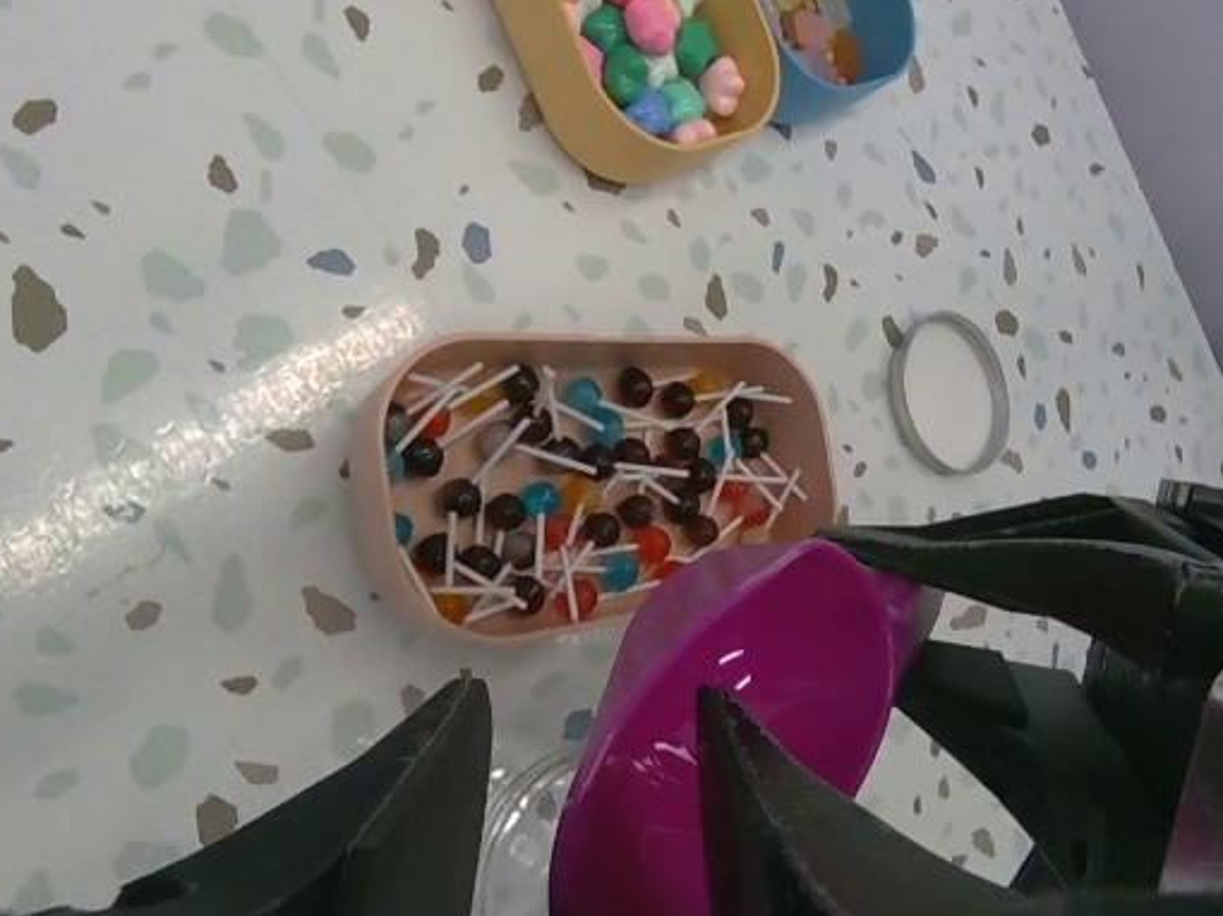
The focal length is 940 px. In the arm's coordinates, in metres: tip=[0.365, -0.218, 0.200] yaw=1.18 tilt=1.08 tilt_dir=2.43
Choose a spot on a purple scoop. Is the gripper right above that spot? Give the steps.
Purple scoop: at (804, 631)
Going straight down, the gripper lands at: (319, 686)
Error right in the picture ≈ 0.063 m
Error up in the picture ≈ 0.013 m
Picture right, in the arm's axes = (cos(yaw), sin(yaw)) = (cos(1.18), sin(1.18)) = (0.381, 0.925)
Picture up, in the arm's axes = (-sin(yaw), cos(yaw)) = (-0.925, 0.381)
Move = error right × picture right + error up × picture up = 0.063 × (0.381, 0.925) + 0.013 × (-0.925, 0.381) = (0.012, 0.063) m
Target = tip + move = (0.365, -0.218) + (0.012, 0.063) = (0.377, -0.155) m
Length of the move = √(0.012² + 0.063²) = 0.064 m
Lined up (within 0.02 m)? 0.064 ≥ 0.02, so no
